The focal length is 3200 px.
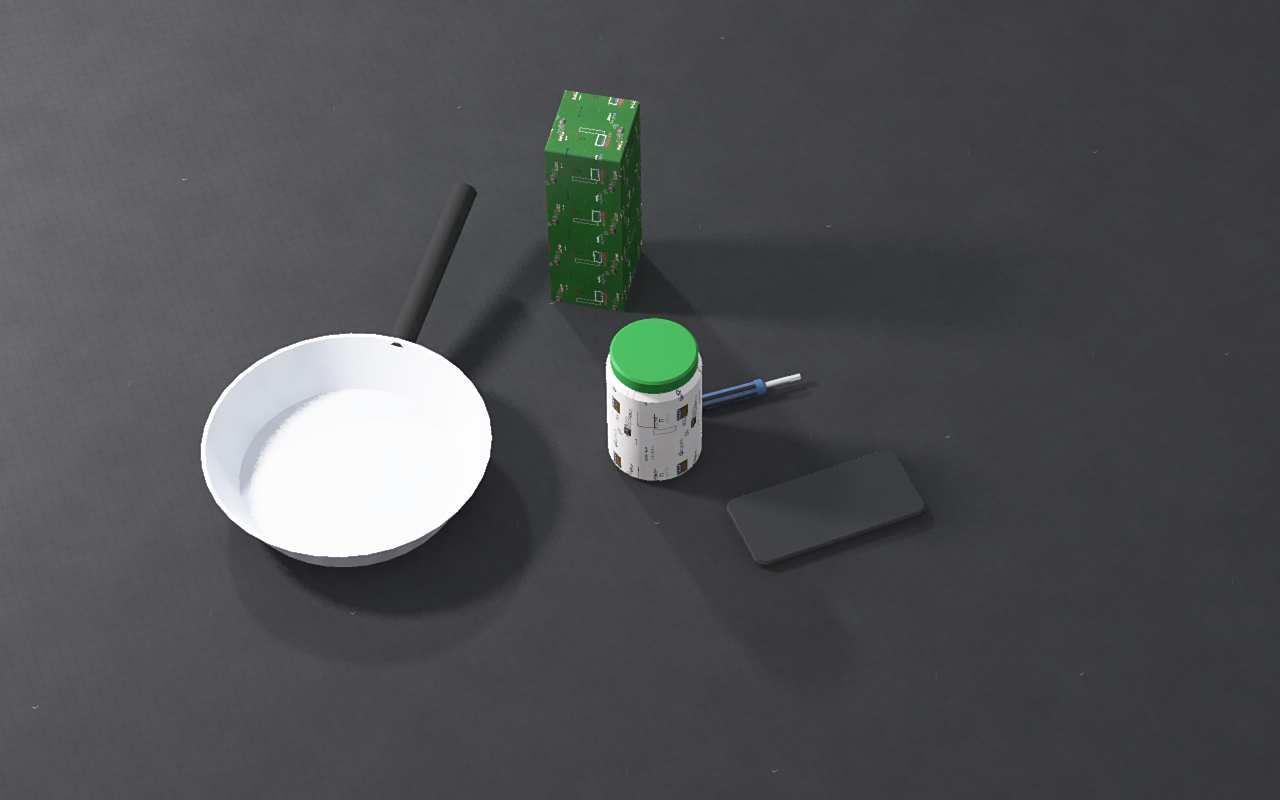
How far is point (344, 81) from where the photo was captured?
2.994 meters

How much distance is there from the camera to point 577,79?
9.820ft

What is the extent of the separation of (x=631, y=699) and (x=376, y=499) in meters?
0.292

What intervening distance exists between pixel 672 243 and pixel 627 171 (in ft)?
0.543

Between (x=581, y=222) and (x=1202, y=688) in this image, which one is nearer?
(x=1202, y=688)

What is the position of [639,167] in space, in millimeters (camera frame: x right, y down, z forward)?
(0, -200, 2761)

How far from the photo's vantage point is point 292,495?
2.667 m

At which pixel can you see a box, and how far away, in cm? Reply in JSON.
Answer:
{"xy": [594, 200], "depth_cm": 270.3}

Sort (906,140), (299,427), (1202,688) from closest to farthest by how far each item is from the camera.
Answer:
(1202,688) < (299,427) < (906,140)

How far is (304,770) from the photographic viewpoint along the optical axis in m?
2.494

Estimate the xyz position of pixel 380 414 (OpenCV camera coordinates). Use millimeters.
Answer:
(-221, 12, 2724)

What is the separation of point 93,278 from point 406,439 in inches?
13.55

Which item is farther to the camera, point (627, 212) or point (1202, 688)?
point (627, 212)

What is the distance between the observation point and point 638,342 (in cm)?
261.0

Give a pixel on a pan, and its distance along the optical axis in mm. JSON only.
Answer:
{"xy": [353, 434], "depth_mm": 2709}

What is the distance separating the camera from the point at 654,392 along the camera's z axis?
101.96 inches

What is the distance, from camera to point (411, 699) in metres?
2.536

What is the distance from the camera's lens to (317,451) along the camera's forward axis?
269.8 centimetres

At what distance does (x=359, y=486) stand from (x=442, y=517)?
0.256 ft
